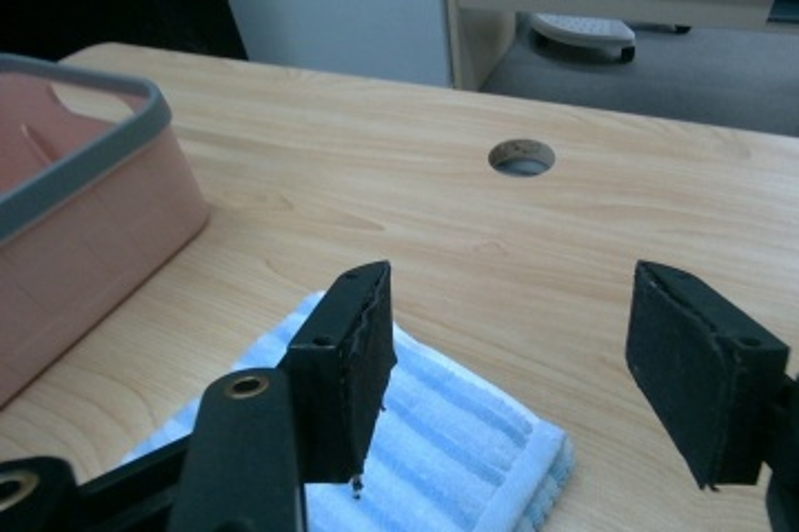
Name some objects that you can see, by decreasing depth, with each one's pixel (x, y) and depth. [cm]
- office chair base: [580, 32]; 167.0 cm
- pink plastic basket: [92, 209]; 24.6 cm
- blue striped towel: [451, 451]; 19.4 cm

